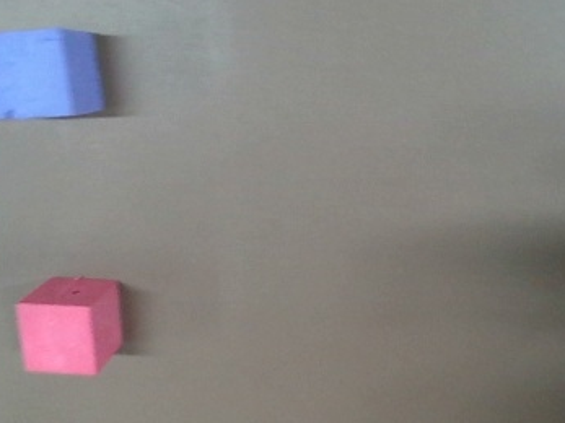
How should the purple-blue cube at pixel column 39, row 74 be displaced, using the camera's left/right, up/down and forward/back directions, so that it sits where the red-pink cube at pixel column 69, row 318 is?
Right: 0.002 m, then down: 0.175 m, then forward: 0.054 m
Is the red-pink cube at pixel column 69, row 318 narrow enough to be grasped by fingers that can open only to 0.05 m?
Nope
